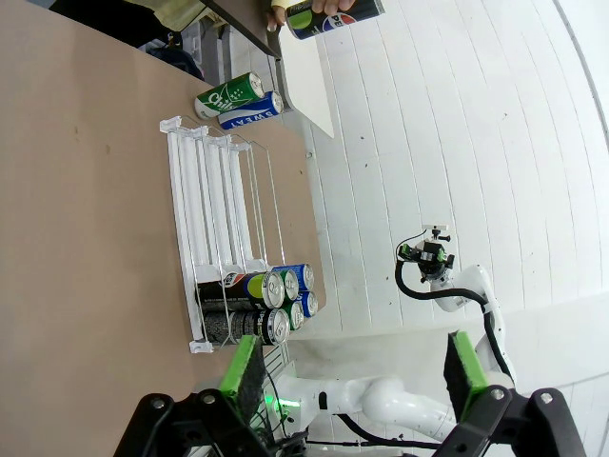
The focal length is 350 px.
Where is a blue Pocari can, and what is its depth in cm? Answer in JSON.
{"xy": [269, 105], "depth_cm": 65.3}
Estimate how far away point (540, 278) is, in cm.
161.5
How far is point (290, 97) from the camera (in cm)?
114.6
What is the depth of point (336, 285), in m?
2.096
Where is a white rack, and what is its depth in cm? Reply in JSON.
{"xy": [210, 208], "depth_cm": 60.3}
